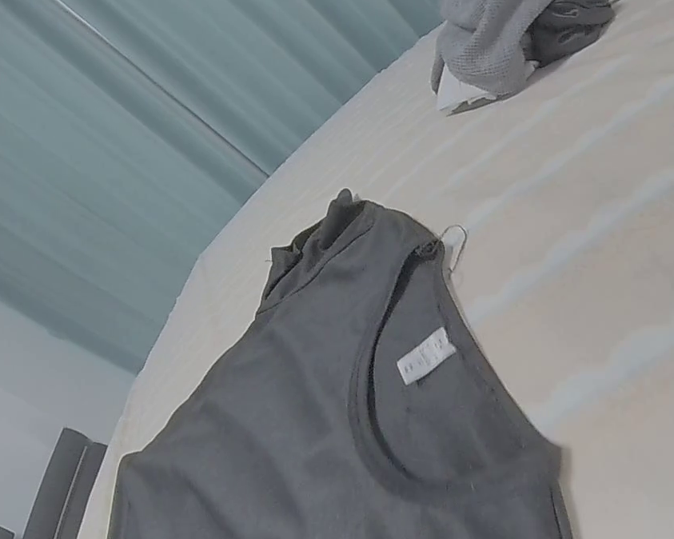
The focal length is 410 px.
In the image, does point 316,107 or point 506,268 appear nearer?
point 506,268

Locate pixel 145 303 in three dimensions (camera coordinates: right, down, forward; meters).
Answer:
(-1.031, 0.143, 2.253)

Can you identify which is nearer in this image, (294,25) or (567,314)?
(567,314)

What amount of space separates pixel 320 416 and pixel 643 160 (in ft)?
0.787

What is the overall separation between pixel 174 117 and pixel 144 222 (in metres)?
0.525

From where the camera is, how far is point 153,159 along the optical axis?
180.1 centimetres

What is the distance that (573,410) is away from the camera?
129mm

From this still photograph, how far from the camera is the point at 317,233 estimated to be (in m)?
0.465

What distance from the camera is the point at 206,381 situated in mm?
490

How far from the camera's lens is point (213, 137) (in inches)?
68.15

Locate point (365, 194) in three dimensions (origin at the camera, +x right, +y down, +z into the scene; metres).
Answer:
(0.030, -0.083, 0.474)

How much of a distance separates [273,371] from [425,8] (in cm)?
149.2

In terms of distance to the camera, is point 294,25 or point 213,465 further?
point 294,25

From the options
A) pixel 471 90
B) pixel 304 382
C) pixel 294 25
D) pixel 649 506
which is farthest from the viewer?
pixel 294 25

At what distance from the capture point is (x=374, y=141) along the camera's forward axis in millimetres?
621

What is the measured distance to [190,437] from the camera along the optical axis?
43.0 cm

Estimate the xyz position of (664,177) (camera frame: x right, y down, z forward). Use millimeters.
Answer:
(155, -55, 166)

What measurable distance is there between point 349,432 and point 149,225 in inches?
78.61

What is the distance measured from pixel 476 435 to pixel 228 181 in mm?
1807

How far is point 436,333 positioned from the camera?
8.56 inches

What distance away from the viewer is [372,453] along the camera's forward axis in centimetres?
18.9

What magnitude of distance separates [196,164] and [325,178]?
1269 mm

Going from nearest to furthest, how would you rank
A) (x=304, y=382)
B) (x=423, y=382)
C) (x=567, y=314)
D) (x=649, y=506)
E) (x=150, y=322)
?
(x=649, y=506) < (x=567, y=314) < (x=423, y=382) < (x=304, y=382) < (x=150, y=322)
